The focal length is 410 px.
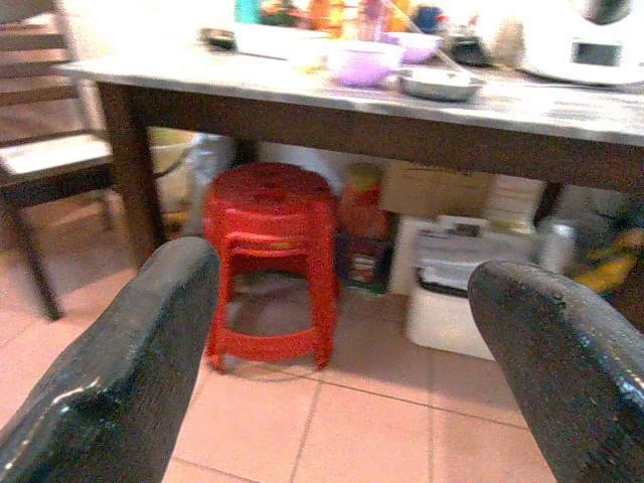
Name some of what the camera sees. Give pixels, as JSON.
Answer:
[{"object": "red plastic stool", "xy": [271, 262]}]

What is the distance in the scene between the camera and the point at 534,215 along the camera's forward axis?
121.6cm

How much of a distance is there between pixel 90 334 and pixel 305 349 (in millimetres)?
984

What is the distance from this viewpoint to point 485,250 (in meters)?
1.113

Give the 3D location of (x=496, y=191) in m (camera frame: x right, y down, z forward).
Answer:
(0.496, -0.141, 1.172)

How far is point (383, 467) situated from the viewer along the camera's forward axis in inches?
34.25

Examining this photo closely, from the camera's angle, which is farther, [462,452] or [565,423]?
[462,452]

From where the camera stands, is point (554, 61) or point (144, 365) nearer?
point (144, 365)

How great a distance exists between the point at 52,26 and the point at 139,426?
5.168 ft

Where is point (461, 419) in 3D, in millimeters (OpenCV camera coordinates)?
(330, 428, 978)

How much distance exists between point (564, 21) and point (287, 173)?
2.313 ft

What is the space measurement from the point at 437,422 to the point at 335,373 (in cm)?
27.3

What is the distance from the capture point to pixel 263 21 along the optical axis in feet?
3.560

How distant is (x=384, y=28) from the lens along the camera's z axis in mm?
927

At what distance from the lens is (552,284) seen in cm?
8.1

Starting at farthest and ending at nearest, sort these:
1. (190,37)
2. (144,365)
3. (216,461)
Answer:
(190,37) > (216,461) > (144,365)

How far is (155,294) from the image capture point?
0.072 meters

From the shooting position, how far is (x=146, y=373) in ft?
0.205
